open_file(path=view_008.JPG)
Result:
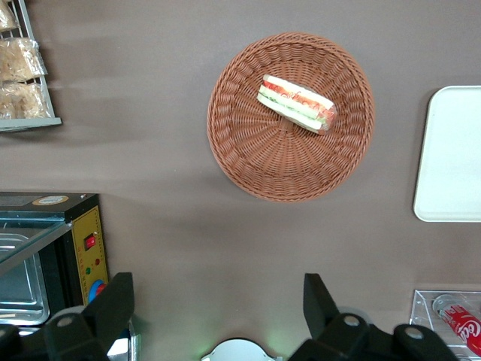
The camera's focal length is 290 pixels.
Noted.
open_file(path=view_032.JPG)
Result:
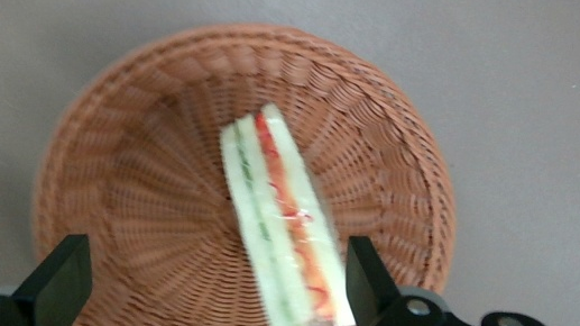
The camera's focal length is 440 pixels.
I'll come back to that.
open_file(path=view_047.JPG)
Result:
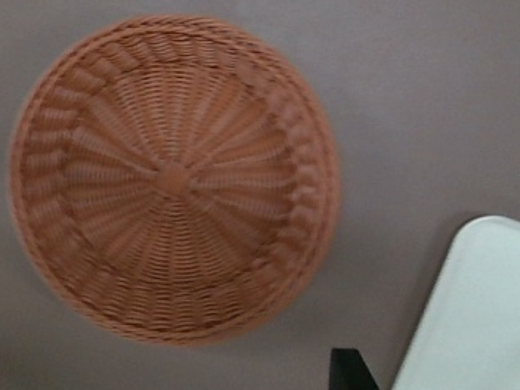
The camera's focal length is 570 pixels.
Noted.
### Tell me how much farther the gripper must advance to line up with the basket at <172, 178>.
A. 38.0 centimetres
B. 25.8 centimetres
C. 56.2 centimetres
A

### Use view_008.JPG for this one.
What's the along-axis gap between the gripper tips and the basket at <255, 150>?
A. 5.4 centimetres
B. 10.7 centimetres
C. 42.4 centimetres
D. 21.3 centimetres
C

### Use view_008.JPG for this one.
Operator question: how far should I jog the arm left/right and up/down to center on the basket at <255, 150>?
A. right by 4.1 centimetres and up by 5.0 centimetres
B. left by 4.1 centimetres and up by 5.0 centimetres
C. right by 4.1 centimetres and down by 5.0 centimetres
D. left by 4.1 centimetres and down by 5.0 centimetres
A

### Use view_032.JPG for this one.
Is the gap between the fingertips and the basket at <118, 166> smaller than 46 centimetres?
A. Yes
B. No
A

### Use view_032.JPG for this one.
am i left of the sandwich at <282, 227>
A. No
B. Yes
B

